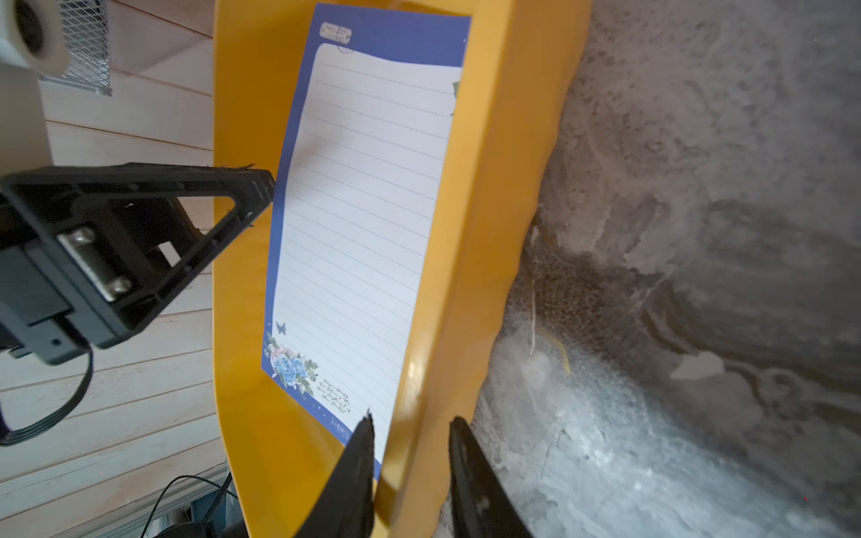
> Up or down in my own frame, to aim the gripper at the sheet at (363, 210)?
up
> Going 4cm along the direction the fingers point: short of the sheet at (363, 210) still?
yes
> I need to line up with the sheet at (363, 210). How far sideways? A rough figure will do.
left: 3cm
